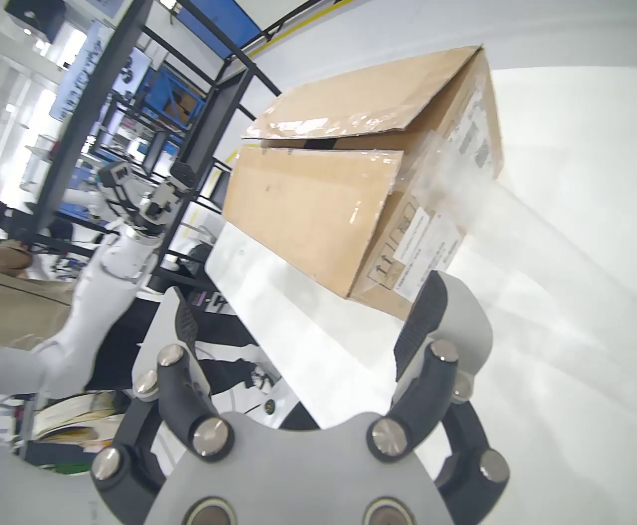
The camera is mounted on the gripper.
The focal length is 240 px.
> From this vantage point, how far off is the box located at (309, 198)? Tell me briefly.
In this image, the depth of the box located at (309, 198) is roughly 9.7 in.
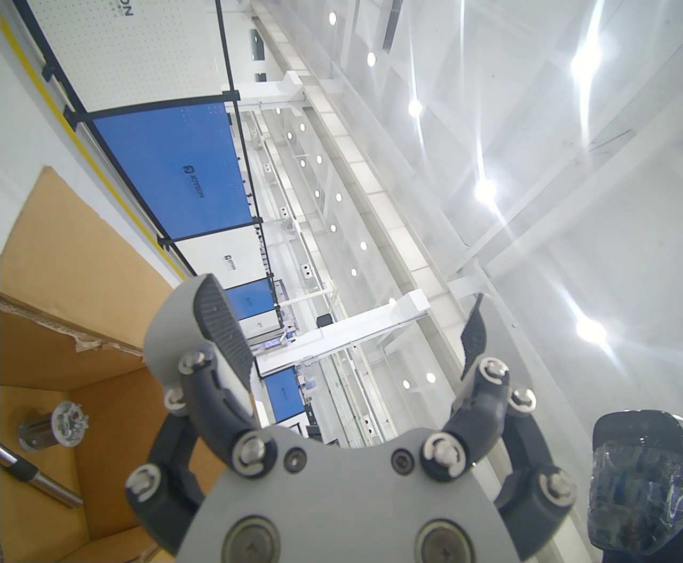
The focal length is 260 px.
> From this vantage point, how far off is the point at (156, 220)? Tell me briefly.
In this image, the depth of the point at (156, 220) is roughly 94.7 in.
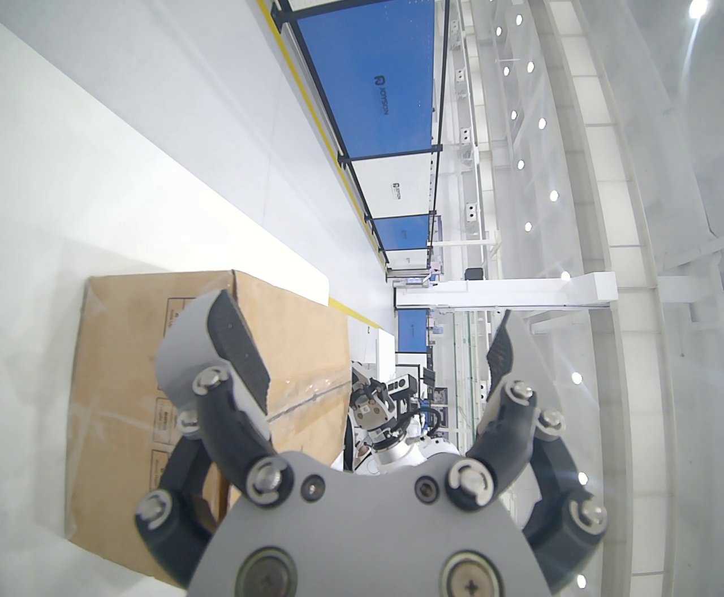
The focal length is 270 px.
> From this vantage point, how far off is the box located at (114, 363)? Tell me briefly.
In this image, the depth of the box located at (114, 363) is roughly 8.3 in.
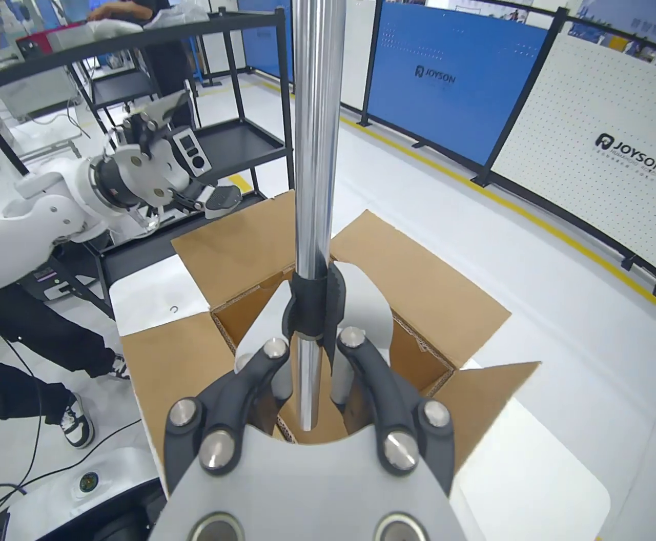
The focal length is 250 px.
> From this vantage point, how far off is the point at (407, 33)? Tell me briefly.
In this image, the depth of the point at (407, 33) is roughly 69.7 in.
